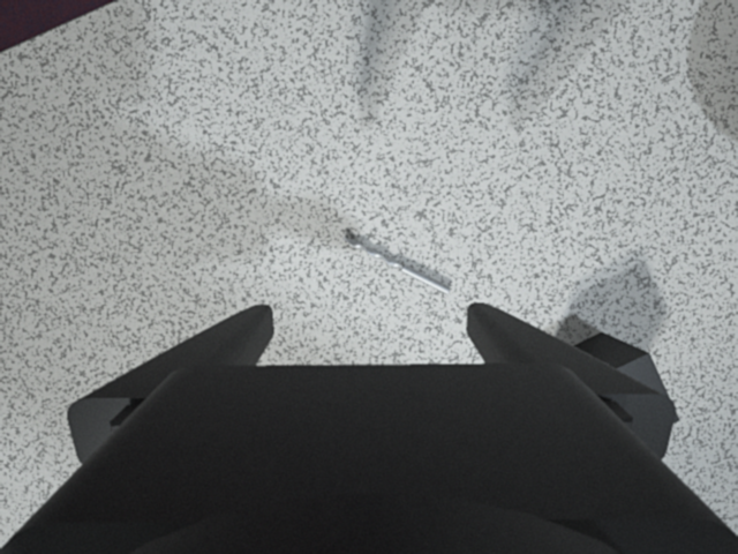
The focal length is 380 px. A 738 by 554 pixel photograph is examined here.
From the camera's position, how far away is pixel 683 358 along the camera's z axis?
0.211 metres

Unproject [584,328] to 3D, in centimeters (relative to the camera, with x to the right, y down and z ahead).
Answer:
(11.7, 2.8, 21.0)

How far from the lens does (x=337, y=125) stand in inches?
7.76

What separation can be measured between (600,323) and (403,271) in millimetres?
112

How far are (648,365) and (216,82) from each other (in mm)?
248

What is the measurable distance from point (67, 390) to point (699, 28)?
15.09 inches

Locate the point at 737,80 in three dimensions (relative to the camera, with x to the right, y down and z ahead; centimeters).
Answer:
(18.6, -9.9, 19.3)

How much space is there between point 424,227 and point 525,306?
0.069 meters

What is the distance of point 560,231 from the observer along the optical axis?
0.203 metres

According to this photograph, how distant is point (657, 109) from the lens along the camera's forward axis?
0.640 ft

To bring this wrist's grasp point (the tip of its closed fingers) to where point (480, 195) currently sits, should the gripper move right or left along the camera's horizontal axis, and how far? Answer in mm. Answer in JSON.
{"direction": "right", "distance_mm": 58}

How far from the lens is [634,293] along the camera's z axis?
0.207m

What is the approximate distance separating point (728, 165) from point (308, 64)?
22.2cm

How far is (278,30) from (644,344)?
0.833 feet

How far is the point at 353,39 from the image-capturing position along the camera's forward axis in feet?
0.630

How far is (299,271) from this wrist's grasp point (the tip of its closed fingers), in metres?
0.087

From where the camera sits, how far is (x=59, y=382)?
215 millimetres

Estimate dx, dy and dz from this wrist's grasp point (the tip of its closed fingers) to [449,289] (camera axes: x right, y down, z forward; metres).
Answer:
(0.042, -0.008, 0.073)

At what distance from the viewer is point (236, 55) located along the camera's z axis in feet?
0.634

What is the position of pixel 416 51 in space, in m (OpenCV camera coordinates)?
(0.024, -0.113, 0.192)

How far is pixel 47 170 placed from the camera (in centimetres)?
20.1
